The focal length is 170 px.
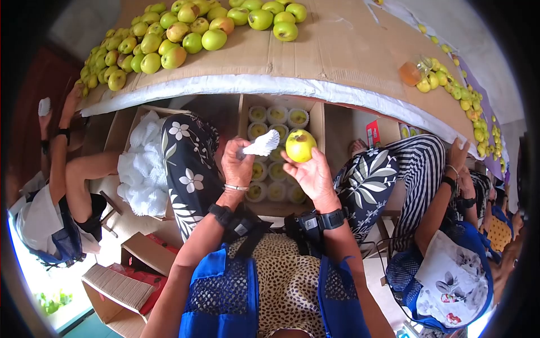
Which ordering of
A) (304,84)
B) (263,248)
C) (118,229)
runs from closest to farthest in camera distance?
(263,248), (304,84), (118,229)

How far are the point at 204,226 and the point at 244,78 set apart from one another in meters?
0.33

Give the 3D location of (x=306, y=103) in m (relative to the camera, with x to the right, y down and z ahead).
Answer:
(0.146, -0.272, 0.605)

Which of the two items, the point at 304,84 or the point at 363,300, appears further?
the point at 304,84

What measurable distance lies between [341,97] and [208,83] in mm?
316

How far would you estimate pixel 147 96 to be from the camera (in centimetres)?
35.1

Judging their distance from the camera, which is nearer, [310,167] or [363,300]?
[363,300]

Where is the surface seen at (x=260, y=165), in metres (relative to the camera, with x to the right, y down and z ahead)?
(-0.030, -0.033, 0.631)

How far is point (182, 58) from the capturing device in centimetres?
31.5

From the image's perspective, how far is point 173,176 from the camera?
0.31 metres

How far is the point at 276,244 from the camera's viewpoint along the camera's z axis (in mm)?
329

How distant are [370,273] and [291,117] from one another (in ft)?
3.21

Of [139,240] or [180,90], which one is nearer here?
[180,90]

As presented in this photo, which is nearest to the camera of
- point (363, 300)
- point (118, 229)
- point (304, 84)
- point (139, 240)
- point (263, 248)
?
point (363, 300)

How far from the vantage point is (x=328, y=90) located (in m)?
0.35

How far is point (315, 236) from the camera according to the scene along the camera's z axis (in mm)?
333

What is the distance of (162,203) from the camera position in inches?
19.70

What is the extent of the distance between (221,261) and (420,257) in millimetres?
538

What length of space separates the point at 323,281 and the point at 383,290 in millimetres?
1017

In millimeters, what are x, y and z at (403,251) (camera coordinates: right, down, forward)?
(423, 239, 376)

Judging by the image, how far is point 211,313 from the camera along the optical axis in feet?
0.52

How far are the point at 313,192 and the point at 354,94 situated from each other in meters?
0.26

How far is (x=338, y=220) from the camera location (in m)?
0.32
